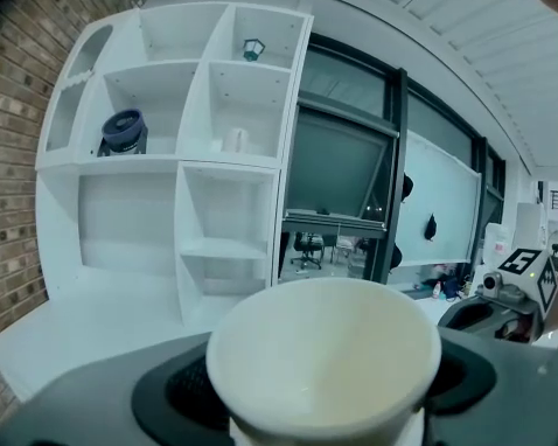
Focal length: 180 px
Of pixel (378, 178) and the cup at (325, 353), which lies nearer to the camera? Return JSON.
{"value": "cup at (325, 353)"}
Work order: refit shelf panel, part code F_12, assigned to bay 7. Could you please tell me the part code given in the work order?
The part code given in the work order is F_12.
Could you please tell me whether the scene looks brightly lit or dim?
The scene looks brightly lit, with a slightly cool, bluish tint.
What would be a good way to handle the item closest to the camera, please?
Grip it gently and keep it upright.
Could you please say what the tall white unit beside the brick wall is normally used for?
It is normally used for storing and displaying things on its shelves.
